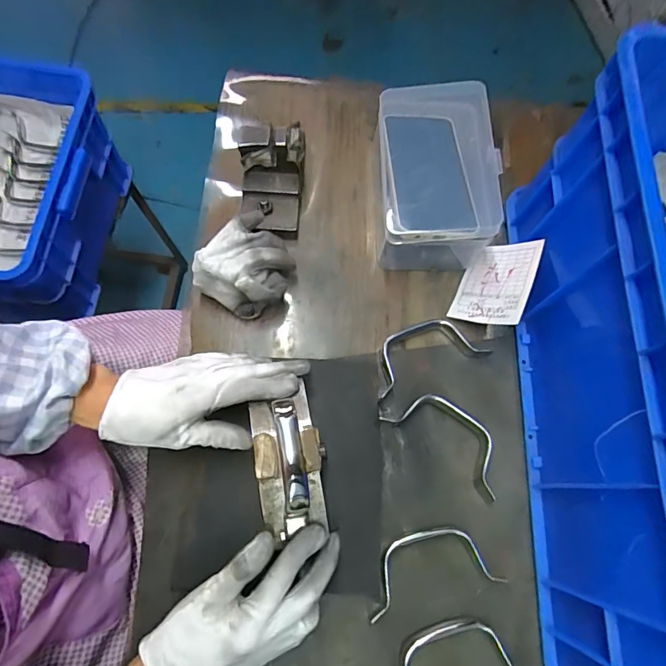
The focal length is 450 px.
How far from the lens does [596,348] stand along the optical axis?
476 mm

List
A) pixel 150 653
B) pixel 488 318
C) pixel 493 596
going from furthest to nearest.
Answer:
1. pixel 488 318
2. pixel 493 596
3. pixel 150 653

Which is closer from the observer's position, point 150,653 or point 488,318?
point 150,653

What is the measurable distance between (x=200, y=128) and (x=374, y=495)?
5.113 ft

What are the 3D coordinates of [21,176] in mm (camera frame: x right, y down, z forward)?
(-492, -247, 718)

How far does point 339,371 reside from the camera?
45.7 cm

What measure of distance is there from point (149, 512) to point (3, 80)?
0.707 meters

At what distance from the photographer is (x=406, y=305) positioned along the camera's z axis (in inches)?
19.41

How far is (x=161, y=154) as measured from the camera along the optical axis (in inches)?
64.76

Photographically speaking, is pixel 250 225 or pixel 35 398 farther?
pixel 250 225

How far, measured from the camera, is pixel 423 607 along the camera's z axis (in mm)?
402

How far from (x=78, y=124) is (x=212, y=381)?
553 millimetres

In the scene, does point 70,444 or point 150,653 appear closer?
point 150,653

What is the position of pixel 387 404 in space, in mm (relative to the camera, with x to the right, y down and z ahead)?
(54, 71, 453)

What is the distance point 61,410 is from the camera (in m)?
0.350

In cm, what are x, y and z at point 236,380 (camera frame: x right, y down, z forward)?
(-8.1, 3.9, 38.0)

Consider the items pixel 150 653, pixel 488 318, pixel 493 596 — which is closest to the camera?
pixel 150 653

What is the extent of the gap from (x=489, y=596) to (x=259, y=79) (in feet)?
2.096

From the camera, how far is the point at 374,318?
48.0 cm

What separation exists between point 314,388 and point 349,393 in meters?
0.036

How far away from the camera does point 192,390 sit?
36.7cm

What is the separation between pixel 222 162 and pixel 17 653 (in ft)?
1.590

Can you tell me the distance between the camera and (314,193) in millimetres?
525
